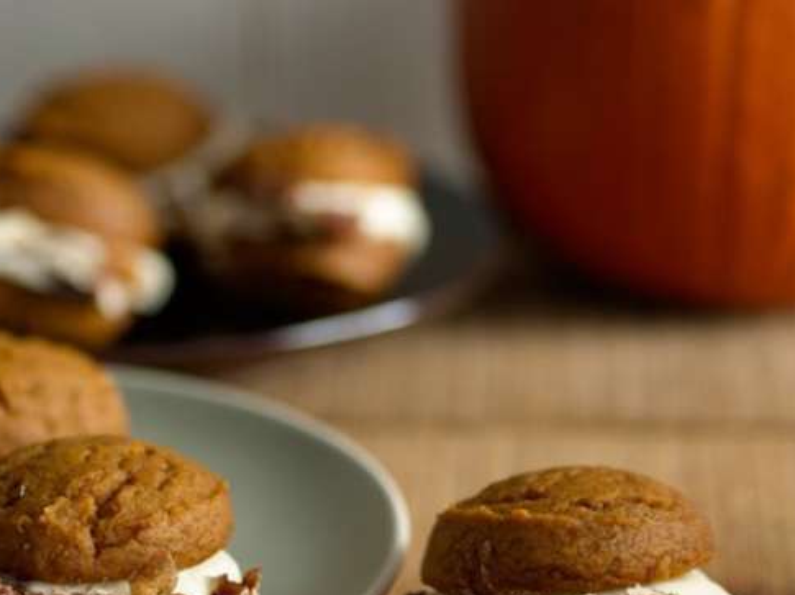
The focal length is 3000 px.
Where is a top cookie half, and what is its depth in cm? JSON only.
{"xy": [564, 536], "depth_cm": 53.9}
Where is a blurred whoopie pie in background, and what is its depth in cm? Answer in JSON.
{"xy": [41, 246], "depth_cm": 73.0}
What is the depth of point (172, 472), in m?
0.562
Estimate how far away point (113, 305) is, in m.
0.728
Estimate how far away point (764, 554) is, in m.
0.651
